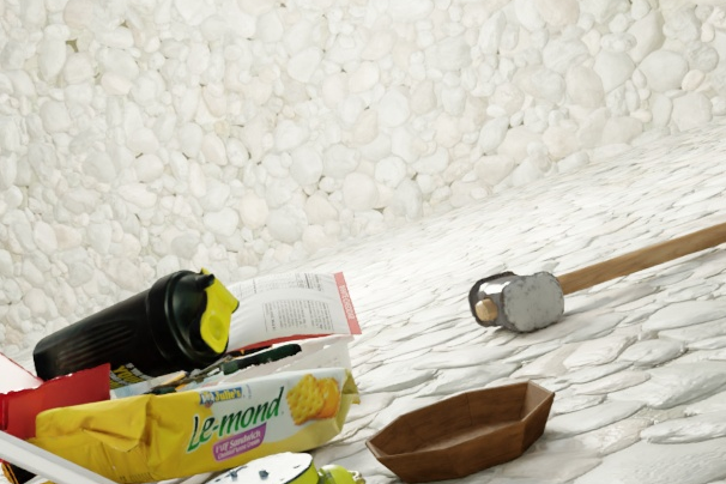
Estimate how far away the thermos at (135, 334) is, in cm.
106.2
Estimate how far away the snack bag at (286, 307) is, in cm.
111.2
